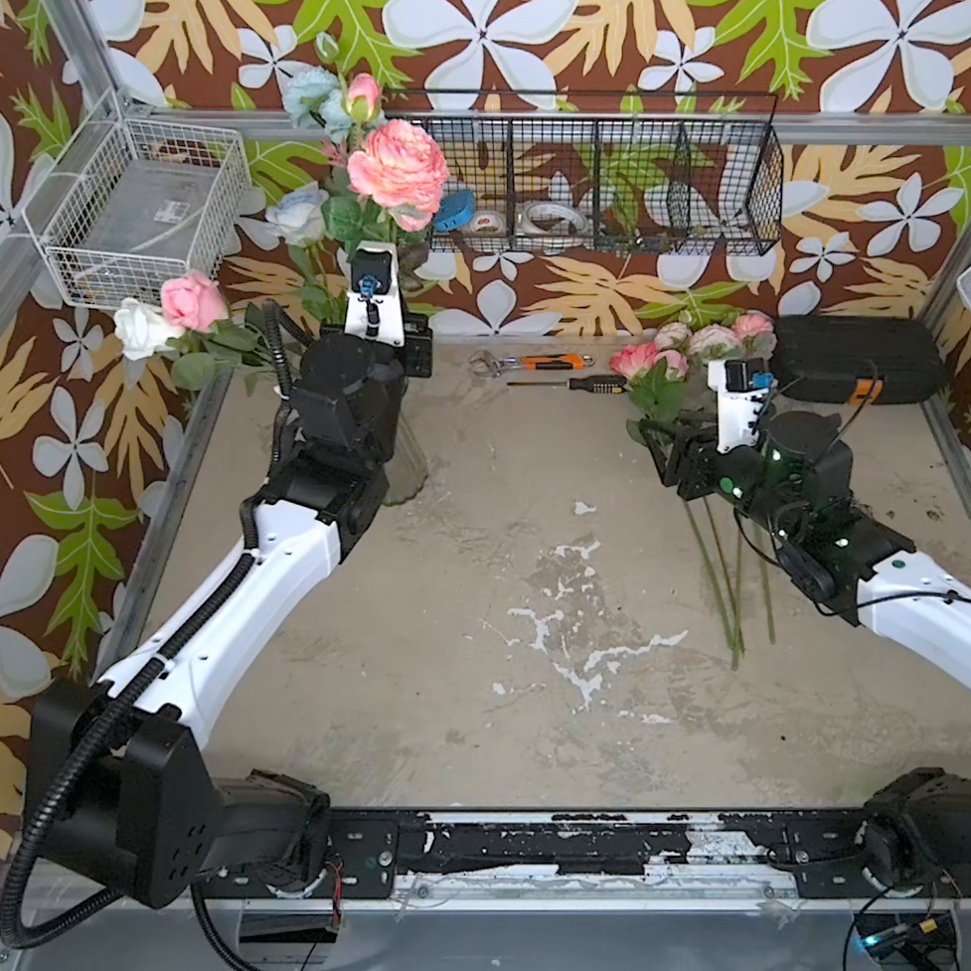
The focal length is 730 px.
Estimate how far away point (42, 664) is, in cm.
81.7
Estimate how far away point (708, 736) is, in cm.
83.9
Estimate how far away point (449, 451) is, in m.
1.099
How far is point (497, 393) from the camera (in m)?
1.171
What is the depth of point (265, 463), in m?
1.076
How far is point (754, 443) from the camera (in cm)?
75.1
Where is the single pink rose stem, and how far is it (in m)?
(673, 339), 1.174 m
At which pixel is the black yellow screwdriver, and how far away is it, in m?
(615, 384), 1.143 m
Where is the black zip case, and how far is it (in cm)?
(802, 350), 114.2 cm
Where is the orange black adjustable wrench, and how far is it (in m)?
(488, 363), 1.182 m
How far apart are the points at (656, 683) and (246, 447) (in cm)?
67.8
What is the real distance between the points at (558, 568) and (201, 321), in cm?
53.9
